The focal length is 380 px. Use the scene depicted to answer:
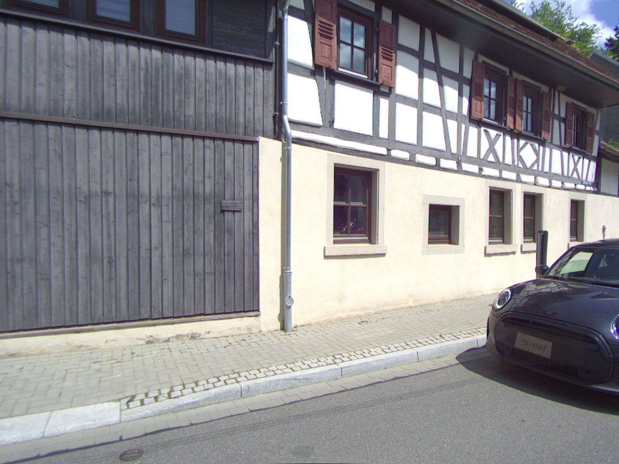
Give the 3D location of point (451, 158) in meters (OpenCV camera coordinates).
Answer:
(2.89, -1.43, 7.68)

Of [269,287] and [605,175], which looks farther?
[605,175]

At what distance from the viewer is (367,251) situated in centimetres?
627

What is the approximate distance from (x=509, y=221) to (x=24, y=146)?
897 centimetres

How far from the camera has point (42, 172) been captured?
424 centimetres

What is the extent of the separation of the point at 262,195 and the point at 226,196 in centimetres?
47

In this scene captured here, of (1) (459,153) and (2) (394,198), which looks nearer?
(2) (394,198)

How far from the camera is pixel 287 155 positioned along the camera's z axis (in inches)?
209

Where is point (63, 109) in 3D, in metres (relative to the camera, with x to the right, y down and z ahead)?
(-2.78, -1.33, 4.39)

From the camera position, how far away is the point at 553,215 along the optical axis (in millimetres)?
10084

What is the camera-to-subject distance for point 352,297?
6.13 meters

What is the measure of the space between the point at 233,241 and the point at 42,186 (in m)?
2.15

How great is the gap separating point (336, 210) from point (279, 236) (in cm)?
536

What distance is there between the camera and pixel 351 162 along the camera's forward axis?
6001 millimetres

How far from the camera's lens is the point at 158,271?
4.70 m

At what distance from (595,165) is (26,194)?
48.7ft

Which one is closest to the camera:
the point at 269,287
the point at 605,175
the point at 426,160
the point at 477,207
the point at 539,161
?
the point at 269,287

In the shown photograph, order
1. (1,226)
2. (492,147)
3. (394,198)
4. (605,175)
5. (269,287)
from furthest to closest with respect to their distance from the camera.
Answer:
(605,175) > (492,147) > (394,198) > (269,287) > (1,226)

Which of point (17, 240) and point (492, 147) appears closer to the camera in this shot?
point (17, 240)

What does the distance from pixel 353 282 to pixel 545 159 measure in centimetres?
747

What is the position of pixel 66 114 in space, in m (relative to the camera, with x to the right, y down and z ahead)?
(-2.73, -1.27, 4.38)

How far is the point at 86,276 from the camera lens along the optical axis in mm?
4424

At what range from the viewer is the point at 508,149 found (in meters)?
9.06
